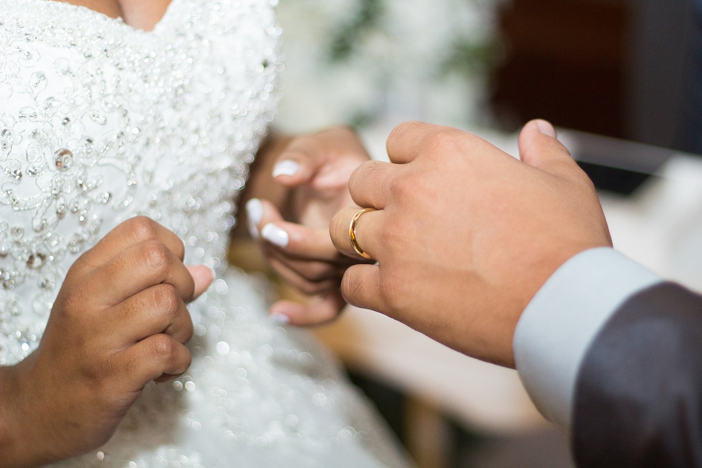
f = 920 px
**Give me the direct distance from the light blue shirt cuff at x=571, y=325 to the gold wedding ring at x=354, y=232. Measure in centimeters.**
12.2cm

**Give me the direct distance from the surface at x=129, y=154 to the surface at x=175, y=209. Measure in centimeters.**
5.7cm

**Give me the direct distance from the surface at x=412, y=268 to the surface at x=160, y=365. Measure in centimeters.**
12.8cm

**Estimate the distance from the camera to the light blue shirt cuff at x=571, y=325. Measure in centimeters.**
40.3cm

